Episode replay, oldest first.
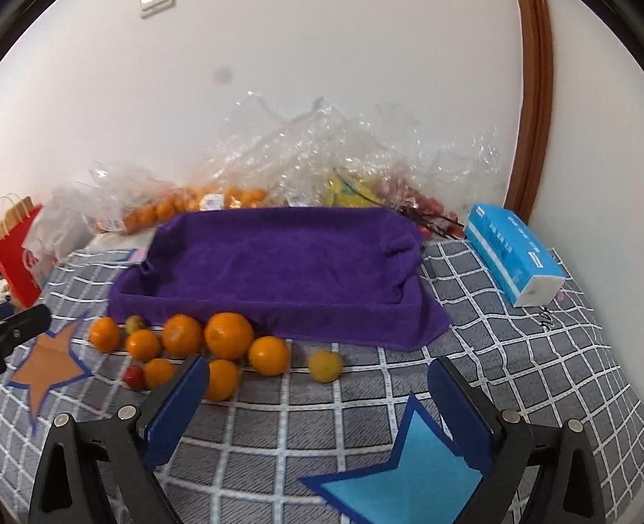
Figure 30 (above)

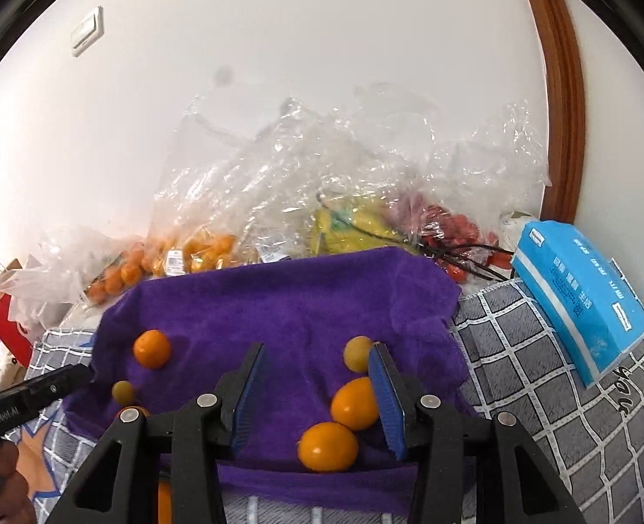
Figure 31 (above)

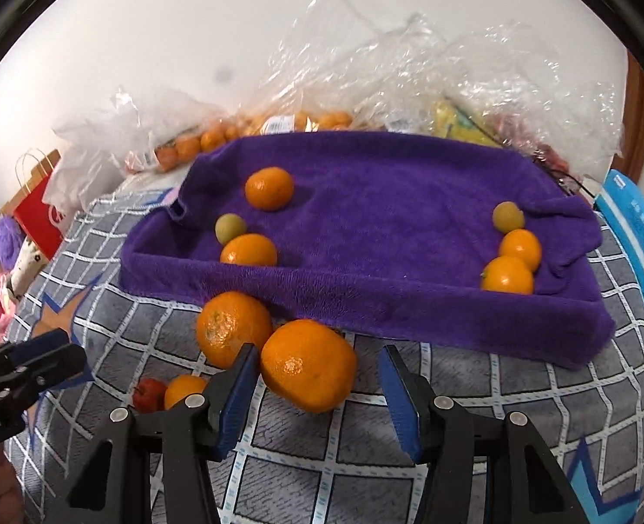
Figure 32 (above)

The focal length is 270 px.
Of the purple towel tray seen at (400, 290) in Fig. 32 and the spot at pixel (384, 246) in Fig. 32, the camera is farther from the spot at pixel (384, 246) in Fig. 32.
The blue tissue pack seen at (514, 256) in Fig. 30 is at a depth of 0.260 meters.
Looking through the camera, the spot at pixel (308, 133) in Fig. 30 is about 0.431 meters away.
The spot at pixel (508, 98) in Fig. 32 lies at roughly 0.202 meters from the camera.
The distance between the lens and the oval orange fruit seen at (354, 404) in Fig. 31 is 0.143 meters.
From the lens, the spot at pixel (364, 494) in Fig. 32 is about 0.083 meters away.
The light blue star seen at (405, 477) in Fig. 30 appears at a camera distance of 0.133 meters.
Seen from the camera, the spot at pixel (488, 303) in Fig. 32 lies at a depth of 0.110 meters.
